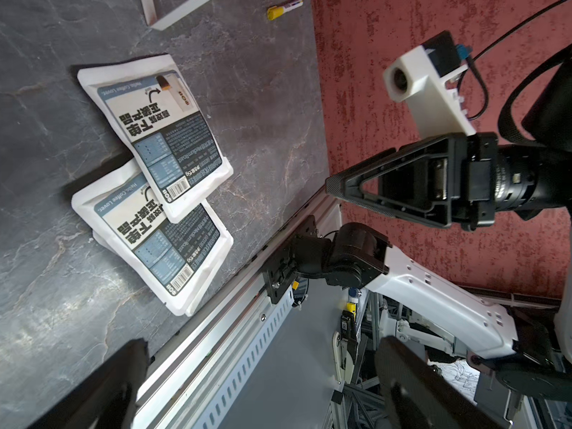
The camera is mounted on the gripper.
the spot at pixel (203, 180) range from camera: 0.23 metres
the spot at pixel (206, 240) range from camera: 0.24 metres
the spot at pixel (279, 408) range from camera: 0.42 metres
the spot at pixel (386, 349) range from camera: 0.09 metres
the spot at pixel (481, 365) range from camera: 0.37 metres
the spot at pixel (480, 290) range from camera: 0.64 metres
